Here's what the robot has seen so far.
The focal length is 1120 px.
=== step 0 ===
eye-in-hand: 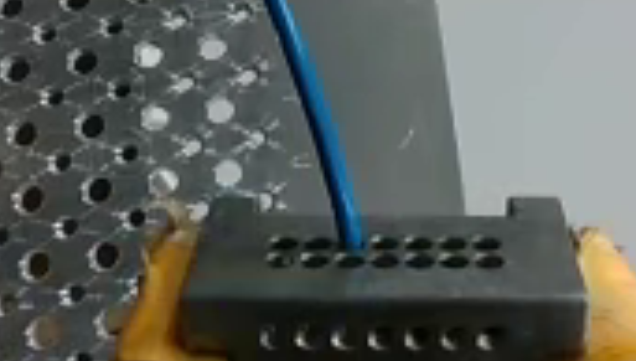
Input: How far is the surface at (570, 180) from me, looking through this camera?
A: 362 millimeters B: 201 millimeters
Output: A
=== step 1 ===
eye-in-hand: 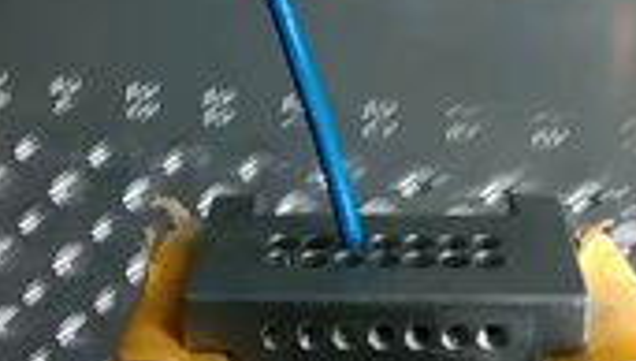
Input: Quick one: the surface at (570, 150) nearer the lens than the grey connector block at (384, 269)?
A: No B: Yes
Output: A
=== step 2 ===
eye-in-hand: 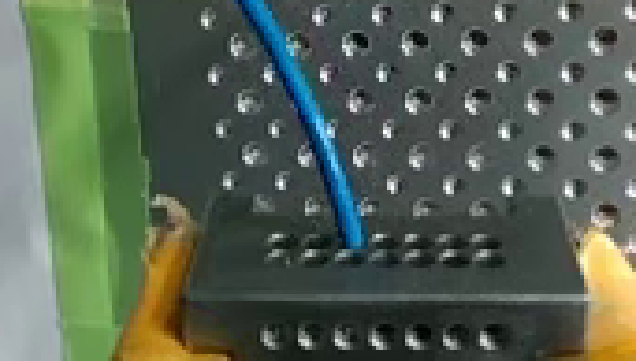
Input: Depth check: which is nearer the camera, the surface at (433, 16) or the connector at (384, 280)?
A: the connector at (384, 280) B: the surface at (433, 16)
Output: A
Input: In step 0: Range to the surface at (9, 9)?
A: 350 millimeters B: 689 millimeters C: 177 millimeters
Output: A
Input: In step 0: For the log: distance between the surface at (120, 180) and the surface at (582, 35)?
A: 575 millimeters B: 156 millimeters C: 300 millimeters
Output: B
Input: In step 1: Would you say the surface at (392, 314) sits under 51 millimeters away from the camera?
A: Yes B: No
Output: B
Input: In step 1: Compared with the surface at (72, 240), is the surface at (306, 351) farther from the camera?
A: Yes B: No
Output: B
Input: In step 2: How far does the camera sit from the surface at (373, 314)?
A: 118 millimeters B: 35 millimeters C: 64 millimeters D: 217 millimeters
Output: A
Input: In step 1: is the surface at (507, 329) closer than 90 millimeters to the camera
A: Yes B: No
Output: B
